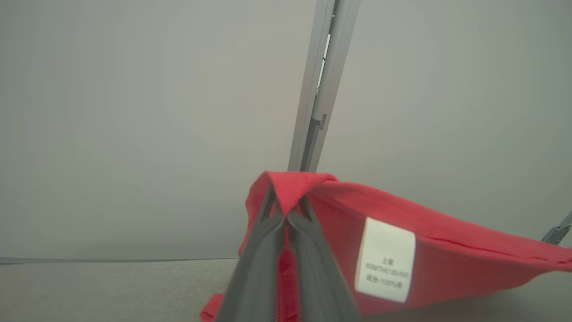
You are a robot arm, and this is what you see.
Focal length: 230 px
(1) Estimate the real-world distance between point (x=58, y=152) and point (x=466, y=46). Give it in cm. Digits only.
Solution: 84.6
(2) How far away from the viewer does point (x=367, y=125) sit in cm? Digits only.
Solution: 50.9
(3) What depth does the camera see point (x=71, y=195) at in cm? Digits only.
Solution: 48.1
